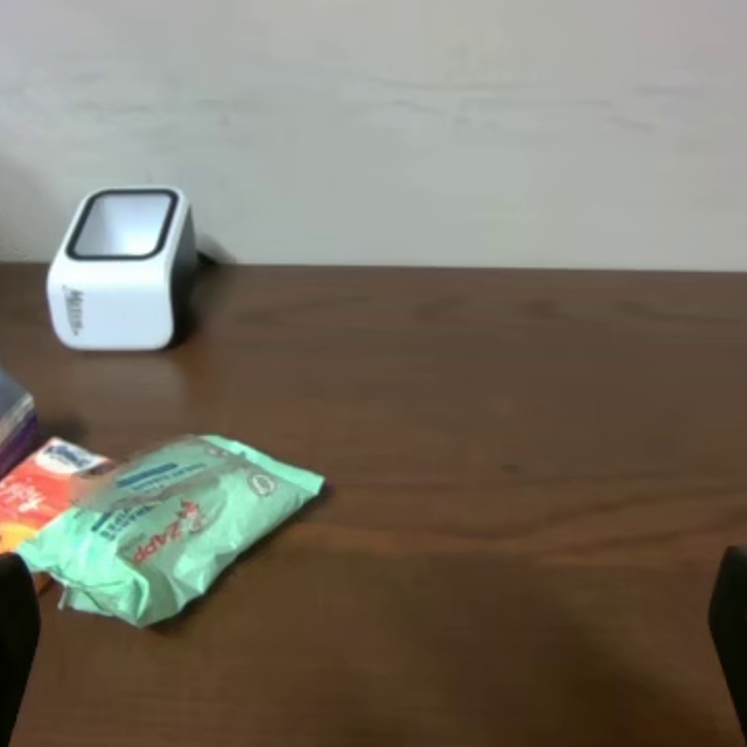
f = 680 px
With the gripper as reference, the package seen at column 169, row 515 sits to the left.
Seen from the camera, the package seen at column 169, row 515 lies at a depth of 29.8 centimetres.
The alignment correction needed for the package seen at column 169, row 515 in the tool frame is 8.7 centimetres left and 11.1 centimetres down.
